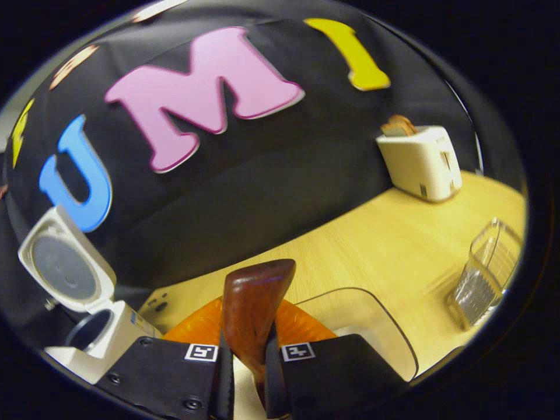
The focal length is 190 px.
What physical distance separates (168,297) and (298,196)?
55.0cm

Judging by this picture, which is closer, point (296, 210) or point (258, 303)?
point (258, 303)

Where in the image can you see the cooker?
(97, 350)

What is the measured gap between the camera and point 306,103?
34.1cm

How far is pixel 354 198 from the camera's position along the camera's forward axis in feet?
1.668

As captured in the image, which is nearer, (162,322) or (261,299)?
(261,299)

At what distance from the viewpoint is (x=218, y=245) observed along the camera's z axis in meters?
0.480

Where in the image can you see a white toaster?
(421,163)

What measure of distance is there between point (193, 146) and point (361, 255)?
416 millimetres

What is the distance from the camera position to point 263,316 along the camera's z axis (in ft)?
0.233

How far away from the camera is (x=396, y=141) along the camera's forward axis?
14.22 inches

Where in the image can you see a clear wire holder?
(485,274)

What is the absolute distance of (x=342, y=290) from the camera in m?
0.271

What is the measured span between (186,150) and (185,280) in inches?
18.53

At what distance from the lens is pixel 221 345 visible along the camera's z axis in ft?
0.198

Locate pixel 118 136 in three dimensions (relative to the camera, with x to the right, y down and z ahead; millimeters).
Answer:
(-341, -194, 260)

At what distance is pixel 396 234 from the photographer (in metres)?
0.336

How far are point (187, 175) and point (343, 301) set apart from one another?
1.328ft

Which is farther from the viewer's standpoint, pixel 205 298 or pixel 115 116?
pixel 205 298

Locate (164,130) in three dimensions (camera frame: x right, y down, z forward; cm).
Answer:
(-22.3, -18.8, 28.8)

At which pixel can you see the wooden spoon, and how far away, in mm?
[251, 309], 70 mm
